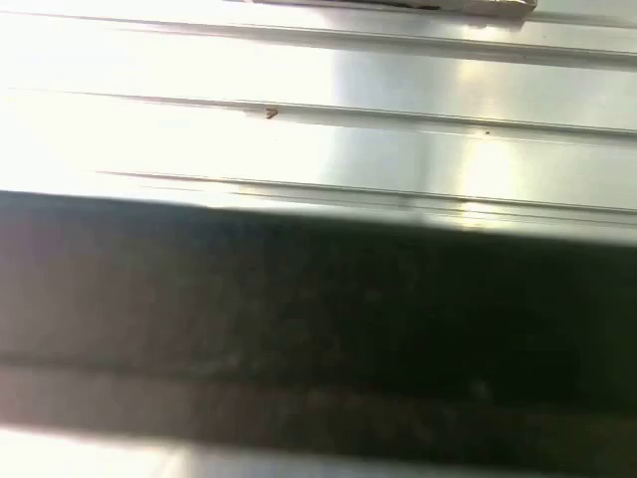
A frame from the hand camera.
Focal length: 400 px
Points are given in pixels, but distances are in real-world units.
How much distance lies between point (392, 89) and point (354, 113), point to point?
2 centimeters
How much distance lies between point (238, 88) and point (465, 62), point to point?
12 centimeters
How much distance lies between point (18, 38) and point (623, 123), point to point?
31 centimeters
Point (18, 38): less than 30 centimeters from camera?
Yes
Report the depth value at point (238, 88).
20 centimeters
